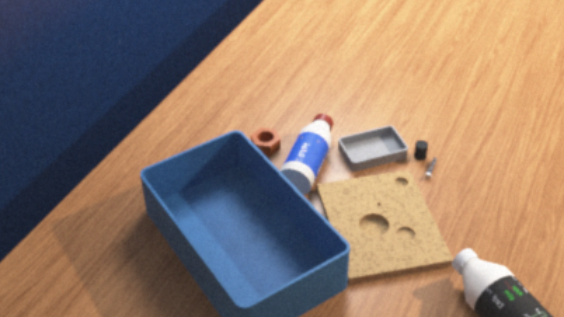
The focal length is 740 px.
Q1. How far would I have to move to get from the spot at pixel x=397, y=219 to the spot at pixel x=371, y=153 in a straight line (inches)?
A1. 5.4 in

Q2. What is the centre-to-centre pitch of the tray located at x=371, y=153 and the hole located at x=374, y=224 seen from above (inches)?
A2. 5.9 in

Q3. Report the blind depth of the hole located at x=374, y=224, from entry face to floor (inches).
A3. 0.4 in

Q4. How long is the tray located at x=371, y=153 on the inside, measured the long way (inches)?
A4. 3.3 in

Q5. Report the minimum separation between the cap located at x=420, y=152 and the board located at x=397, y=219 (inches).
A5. 1.3 in

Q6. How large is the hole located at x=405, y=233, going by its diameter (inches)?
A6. 0.9 in

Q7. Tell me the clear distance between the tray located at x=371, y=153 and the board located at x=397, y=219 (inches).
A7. 0.9 in

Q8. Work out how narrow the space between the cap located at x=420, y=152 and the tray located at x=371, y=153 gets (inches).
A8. 0.4 in

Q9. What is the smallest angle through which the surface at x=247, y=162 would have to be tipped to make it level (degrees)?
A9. 89 degrees

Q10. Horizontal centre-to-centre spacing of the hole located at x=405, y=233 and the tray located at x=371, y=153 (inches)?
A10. 6.5 in

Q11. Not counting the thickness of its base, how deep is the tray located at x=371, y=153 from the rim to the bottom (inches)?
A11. 0.6 in

